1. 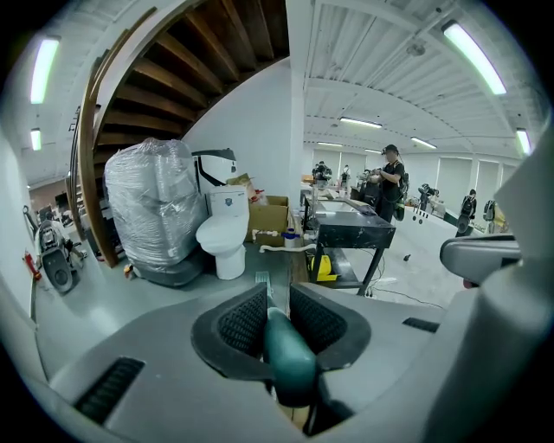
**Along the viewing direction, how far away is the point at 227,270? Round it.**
1.1 meters

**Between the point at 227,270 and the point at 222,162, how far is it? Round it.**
1.2 meters

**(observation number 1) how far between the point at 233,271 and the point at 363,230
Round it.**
1.1 meters

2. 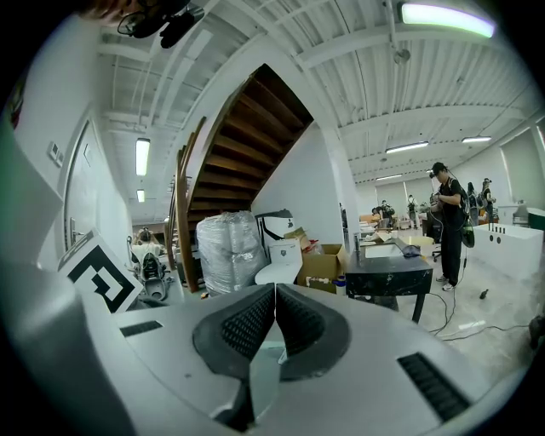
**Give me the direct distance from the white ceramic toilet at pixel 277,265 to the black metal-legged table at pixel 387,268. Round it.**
1.1 meters

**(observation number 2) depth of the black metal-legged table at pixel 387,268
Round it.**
0.6 meters

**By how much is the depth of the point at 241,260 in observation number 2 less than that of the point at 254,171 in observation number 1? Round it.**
0.5 meters

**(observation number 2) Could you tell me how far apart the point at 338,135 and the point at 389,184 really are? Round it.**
4.8 meters

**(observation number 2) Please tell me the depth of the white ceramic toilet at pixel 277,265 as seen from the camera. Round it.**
1.5 meters

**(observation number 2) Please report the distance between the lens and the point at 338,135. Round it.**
2.3 meters

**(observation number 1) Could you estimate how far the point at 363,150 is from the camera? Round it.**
5.6 meters

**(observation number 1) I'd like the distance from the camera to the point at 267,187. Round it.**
1.9 meters

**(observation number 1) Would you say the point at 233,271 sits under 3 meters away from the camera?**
Yes

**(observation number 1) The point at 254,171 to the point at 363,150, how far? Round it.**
6.8 meters

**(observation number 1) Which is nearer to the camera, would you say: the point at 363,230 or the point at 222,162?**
The point at 363,230

